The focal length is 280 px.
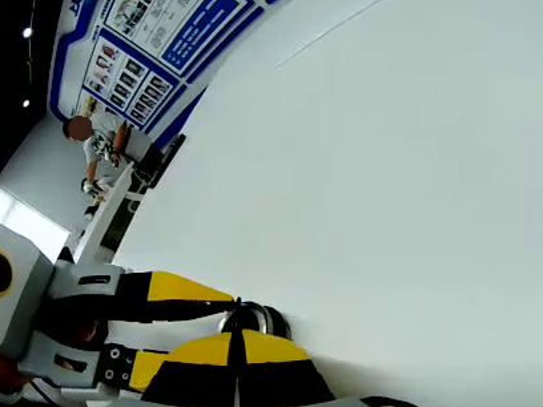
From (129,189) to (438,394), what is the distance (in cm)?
219.9

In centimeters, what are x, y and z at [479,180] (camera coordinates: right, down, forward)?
(9.6, -1.0, 10.3)

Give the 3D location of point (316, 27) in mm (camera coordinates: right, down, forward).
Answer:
(82, -290, 400)

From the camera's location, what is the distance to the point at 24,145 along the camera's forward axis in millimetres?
3253

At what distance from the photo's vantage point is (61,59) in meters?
2.478

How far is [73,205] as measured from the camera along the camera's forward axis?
368.3 cm

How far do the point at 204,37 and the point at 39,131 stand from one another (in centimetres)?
352.8

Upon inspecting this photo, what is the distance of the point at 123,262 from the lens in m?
0.480

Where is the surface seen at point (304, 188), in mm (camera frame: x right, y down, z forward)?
(24, -11, 202)

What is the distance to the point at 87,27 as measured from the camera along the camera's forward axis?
2076 millimetres

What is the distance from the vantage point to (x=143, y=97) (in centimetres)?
290.7

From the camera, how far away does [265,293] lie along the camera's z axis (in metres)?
0.170

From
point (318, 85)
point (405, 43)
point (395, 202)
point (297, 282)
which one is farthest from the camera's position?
point (318, 85)

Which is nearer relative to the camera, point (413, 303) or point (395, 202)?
point (413, 303)

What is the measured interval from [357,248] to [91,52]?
3.496 metres

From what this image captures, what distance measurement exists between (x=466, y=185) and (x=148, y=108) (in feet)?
11.568

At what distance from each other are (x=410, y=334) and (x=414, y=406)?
1.18 inches

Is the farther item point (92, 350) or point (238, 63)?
point (238, 63)

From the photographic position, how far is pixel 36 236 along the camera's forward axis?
3247mm

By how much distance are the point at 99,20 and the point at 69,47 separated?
710 millimetres

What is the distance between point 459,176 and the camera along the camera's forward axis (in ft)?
0.371

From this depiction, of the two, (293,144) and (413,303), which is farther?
(293,144)

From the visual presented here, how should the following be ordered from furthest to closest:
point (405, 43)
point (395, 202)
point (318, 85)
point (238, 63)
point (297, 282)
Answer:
point (238, 63) → point (318, 85) → point (405, 43) → point (297, 282) → point (395, 202)
